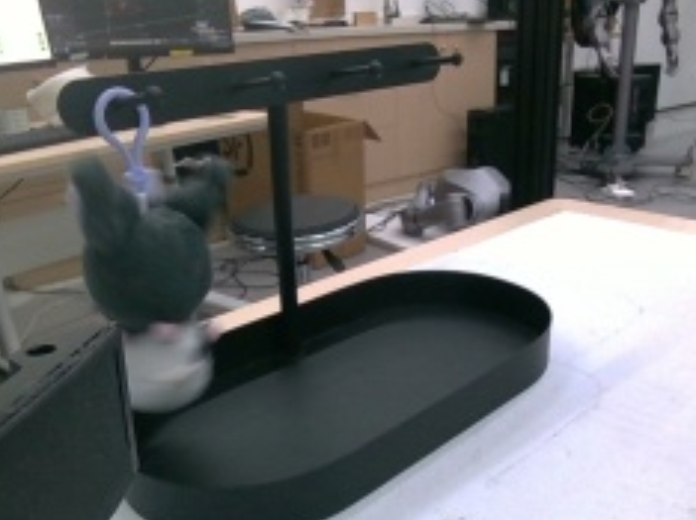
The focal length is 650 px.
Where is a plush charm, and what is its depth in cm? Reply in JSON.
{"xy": [144, 257], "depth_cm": 30.6}
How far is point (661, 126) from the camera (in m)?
4.474
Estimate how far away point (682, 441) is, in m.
0.340
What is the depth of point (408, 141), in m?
3.255
